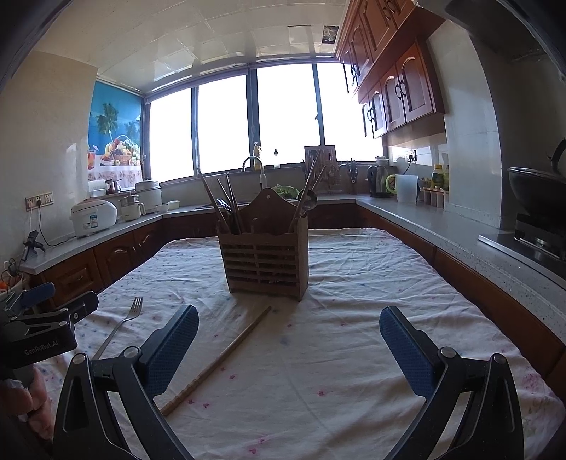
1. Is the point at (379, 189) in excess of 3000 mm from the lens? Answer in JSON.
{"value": false}
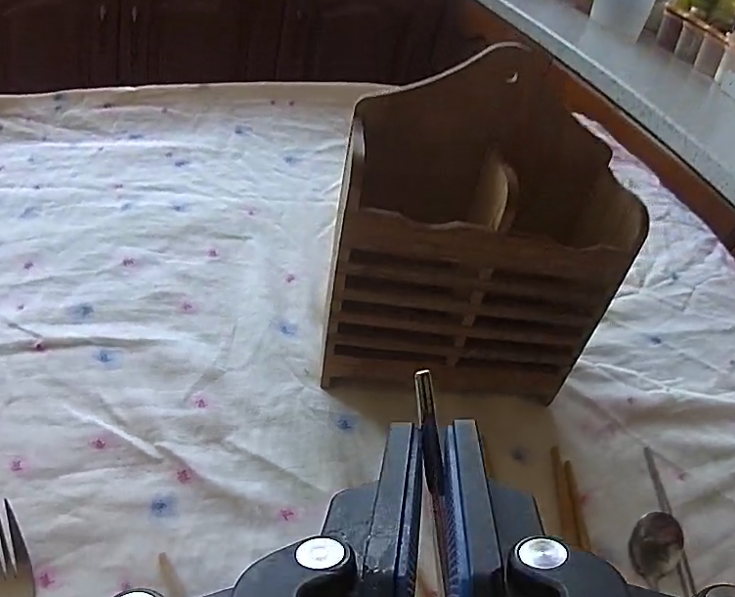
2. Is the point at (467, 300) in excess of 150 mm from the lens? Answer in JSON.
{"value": true}
